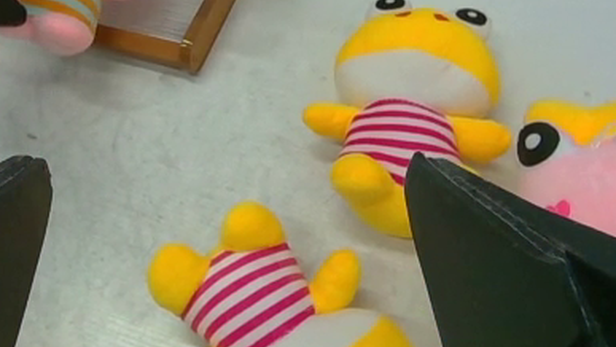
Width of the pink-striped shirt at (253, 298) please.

about 74 millimetres

